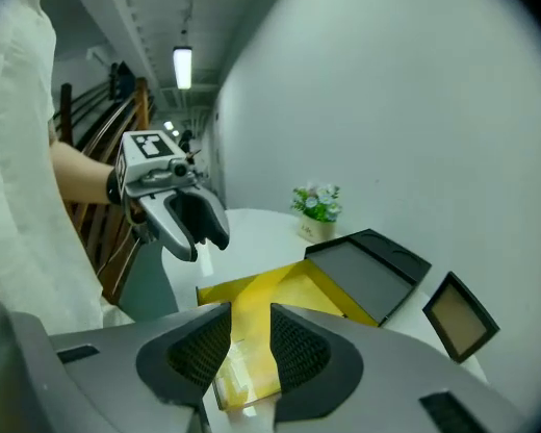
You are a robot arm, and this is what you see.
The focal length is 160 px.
does the camera sit more than 400 mm from the point at (273, 283)
nope
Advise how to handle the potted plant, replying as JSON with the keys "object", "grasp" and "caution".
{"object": "potted plant", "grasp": "hold the pot around its sides and keep it upright", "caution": "avoid squeezing the flowers or leaves"}
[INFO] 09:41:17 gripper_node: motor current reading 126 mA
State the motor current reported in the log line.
126 mA
Is the surface at (364, 199) less than 1000 mm away from where the picture was taken?
yep
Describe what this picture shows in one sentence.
A wide-angle view past a gripper's jaws shows a white table against a white wall, with an open yellow-lined box, a small potted plant with pale flowers and a dark-framed item on it, while a person at the left holds another gripper.
